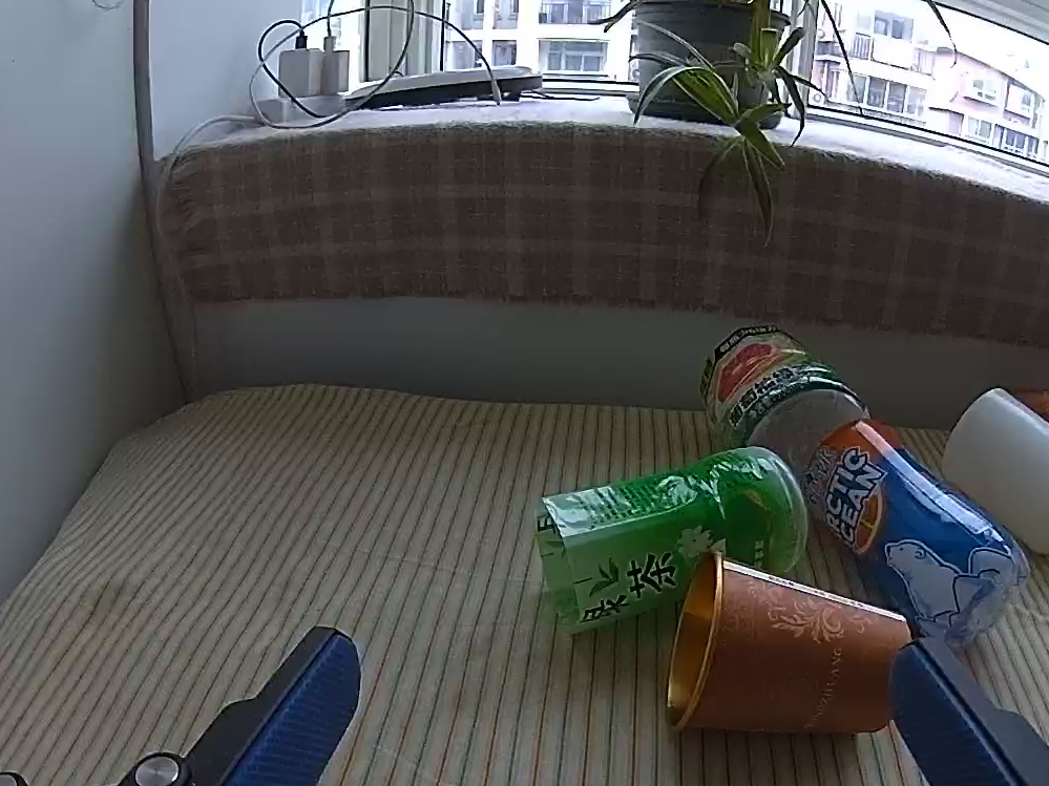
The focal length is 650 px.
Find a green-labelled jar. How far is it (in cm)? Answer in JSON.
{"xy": [619, 547], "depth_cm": 26.3}
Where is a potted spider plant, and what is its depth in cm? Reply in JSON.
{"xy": [718, 36], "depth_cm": 47.7}
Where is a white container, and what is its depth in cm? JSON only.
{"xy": [1039, 486], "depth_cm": 33.2}
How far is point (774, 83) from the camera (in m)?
0.36
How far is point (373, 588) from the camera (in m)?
0.30
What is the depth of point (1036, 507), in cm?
33.3
